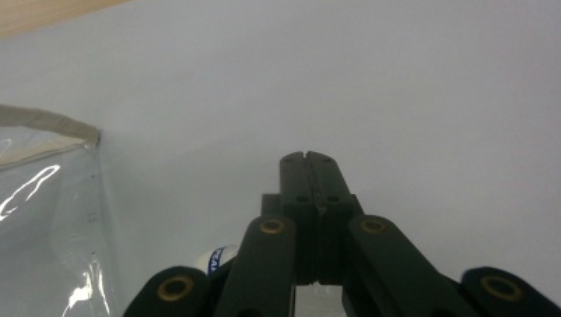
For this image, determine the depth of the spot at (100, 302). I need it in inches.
5.9

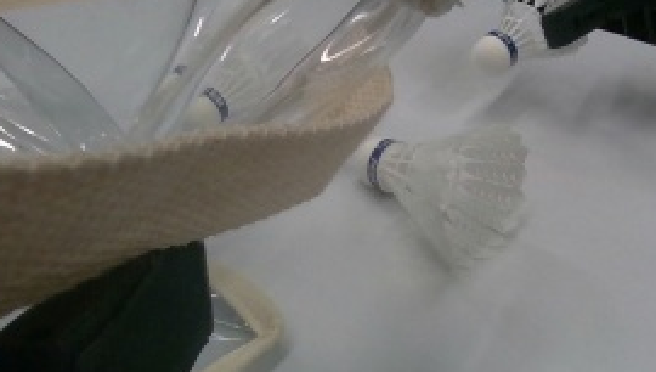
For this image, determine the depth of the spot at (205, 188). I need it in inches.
3.0

